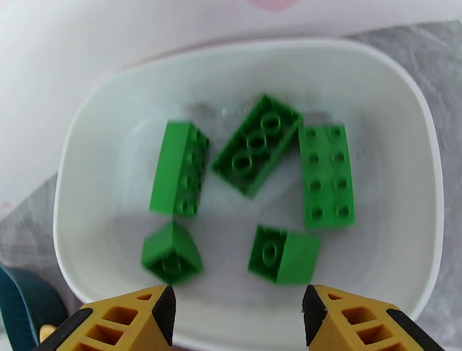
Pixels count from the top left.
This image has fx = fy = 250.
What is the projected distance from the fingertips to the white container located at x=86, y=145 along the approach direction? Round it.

0.10 m.

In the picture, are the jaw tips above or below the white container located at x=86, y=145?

Below.

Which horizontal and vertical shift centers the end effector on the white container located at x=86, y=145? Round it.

Left 0.12 m, up 0.03 m.

